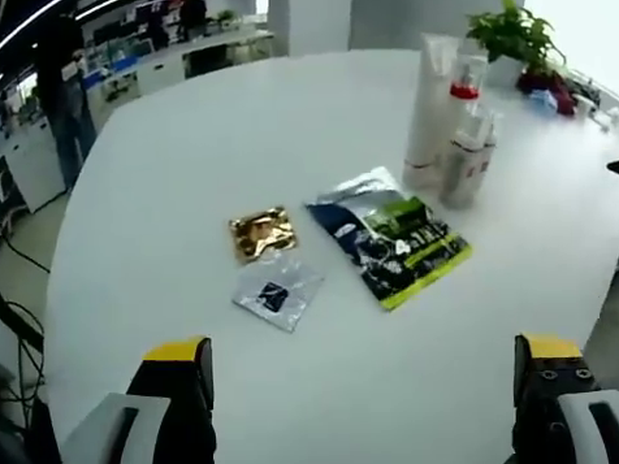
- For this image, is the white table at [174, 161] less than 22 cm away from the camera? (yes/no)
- No.
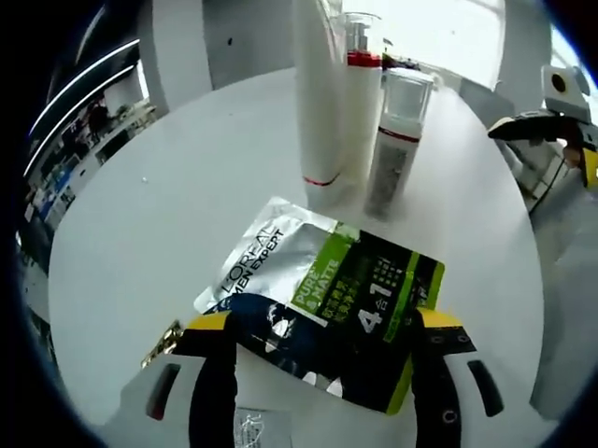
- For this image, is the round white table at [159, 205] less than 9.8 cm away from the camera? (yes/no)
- No.
